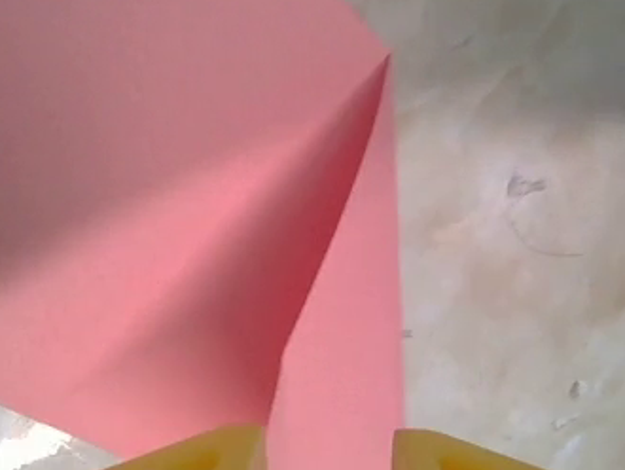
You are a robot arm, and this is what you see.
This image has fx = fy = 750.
Is the spot at (201, 133) out past 6cm from the camera?
=> yes
Assess if the spot at (152, 372) is at a larger distance from the camera than the spot at (411, 268).
=> no
At what distance from the camera does the spot at (326, 381) appear? Measure in cm.
=> 16.9cm
the depth at the spot at (165, 69)? Measure in cm.
=> 13.3cm
Depth check: is the spot at (78, 253) in front of the spot at (381, 131) from the camera's point of view?
=> yes
Give an estimate of the distance between the spot at (326, 381) and the spot at (381, 131). Measure in cm.
=> 5.7cm
